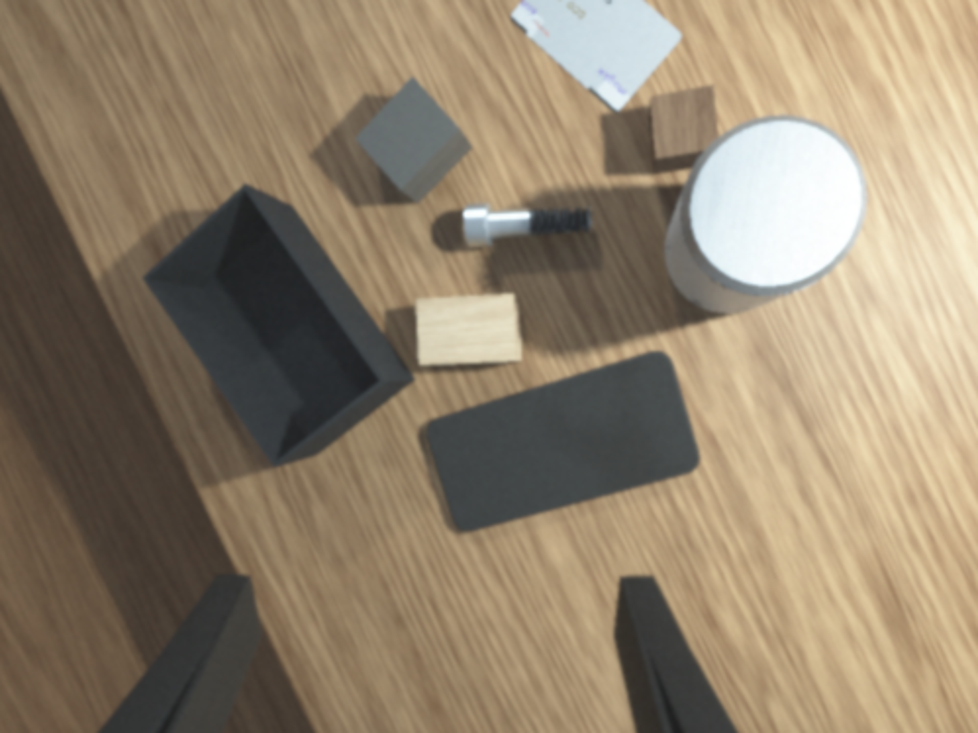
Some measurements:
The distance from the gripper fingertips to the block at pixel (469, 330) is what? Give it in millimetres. ~280 millimetres.
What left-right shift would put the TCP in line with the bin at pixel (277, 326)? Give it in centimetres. Left 12.8 centimetres.
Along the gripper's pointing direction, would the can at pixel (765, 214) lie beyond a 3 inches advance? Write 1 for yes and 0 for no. 1
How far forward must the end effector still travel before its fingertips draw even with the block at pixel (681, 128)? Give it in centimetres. ~28.7 centimetres.
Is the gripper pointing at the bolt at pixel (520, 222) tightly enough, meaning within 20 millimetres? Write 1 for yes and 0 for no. 0
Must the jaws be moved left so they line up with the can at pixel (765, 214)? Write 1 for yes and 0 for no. 0
